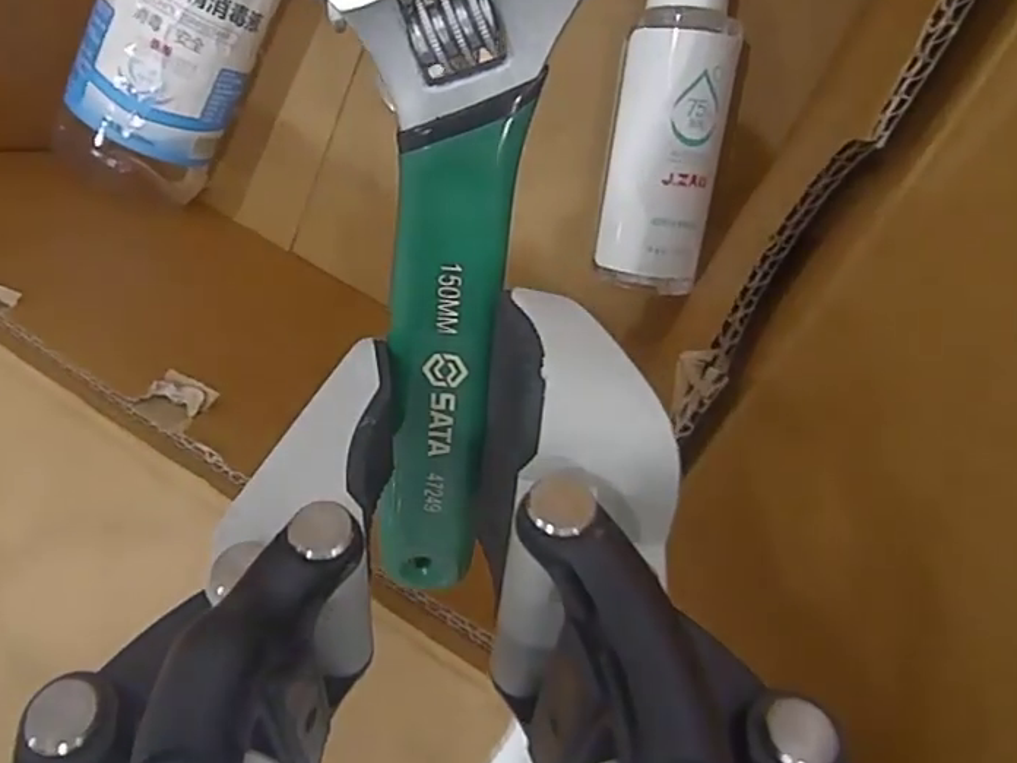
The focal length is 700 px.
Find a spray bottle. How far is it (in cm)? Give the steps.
Location: (672, 105)
Edge pixels: (623, 68), (732, 91)
Apparent size = √((732 − 623)² + (91 − 68)²) = 111 px
True size ≈ 3.8 cm
Depth = focal length × true size / apparent size = 700 × 3.8 / 111 = 24.0 cm
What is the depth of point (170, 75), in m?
0.275
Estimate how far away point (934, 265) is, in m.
0.099
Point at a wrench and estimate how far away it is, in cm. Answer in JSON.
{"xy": [462, 44], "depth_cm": 10.3}
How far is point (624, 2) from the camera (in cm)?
26.3
